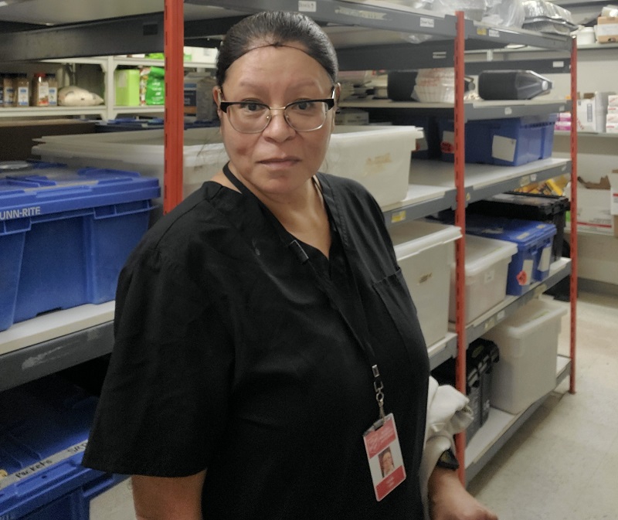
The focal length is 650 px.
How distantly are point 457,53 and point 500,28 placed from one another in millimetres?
410

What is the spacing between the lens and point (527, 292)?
3016 mm

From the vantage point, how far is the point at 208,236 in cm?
99

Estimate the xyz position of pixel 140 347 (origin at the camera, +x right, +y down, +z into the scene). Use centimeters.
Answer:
(-24, 13, 94)

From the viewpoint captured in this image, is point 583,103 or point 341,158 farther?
point 583,103

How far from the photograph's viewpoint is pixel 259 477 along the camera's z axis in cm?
102

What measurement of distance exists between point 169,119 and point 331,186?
0.38 m

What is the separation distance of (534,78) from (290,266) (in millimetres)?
2422

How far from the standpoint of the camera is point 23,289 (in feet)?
4.22

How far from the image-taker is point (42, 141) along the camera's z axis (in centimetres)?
187

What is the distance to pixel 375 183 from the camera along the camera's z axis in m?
2.00

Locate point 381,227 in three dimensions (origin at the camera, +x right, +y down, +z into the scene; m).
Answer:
(0.15, -0.07, 1.34)

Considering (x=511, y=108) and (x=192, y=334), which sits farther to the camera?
(x=511, y=108)

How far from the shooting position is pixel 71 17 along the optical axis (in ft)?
6.68

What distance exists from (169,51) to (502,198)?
8.29 feet

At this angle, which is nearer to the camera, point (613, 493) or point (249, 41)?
point (249, 41)

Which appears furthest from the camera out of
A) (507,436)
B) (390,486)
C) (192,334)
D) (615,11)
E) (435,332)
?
(615,11)

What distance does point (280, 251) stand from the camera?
1.04 meters

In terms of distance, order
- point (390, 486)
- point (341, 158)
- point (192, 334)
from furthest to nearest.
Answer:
point (341, 158) > point (390, 486) > point (192, 334)

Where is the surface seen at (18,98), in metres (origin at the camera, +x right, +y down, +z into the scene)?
(-1.88, -1.04, 4.19)

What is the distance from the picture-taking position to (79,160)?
5.50 feet

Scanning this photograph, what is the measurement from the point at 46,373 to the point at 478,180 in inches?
75.5

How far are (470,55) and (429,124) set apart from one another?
107 inches
